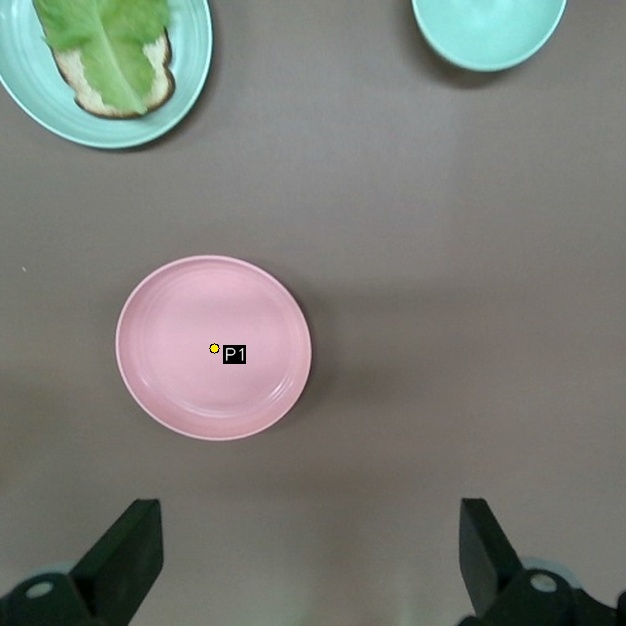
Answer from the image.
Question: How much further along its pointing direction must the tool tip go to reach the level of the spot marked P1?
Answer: approx. 37.7 centimetres

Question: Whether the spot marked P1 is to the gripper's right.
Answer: no

